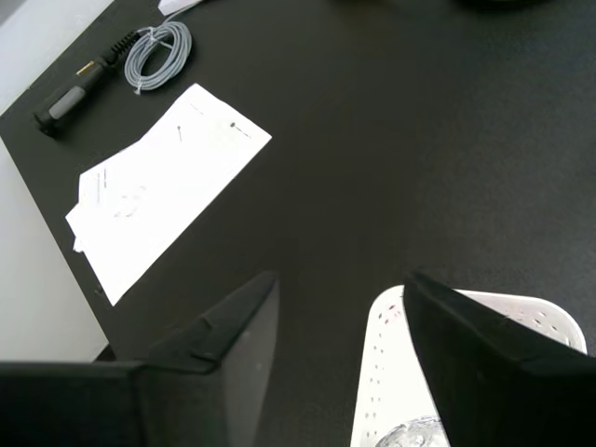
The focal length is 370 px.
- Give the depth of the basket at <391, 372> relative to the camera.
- 11.8 inches
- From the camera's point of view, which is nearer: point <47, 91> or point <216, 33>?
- Point <216, 33>
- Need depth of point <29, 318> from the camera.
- 42.4 inches
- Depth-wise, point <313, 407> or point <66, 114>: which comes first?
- Point <313, 407>
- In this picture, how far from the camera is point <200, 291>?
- 16.2 inches
